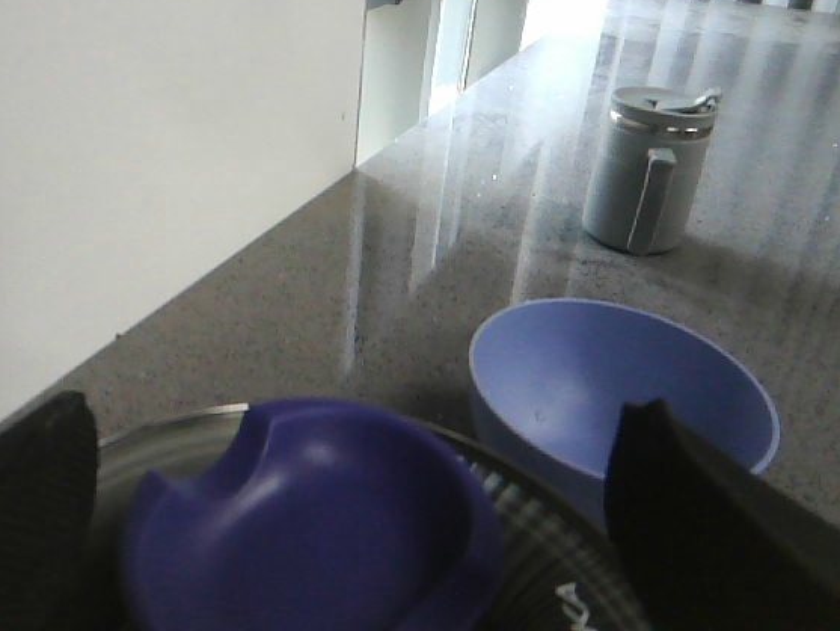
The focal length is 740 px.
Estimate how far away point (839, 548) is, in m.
0.07
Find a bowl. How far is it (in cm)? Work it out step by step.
Position in the image: (337, 517)
Opposite edges: (128, 515), (495, 515)
Span in the image = 495 − 128 = 367 px
True span ≈ 6.3 cm
Depth = focal length × true span ÷ span in the image = 740 × 6.3 ÷ 367 = 12.7 cm
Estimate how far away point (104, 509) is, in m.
0.17
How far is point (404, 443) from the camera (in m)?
0.14
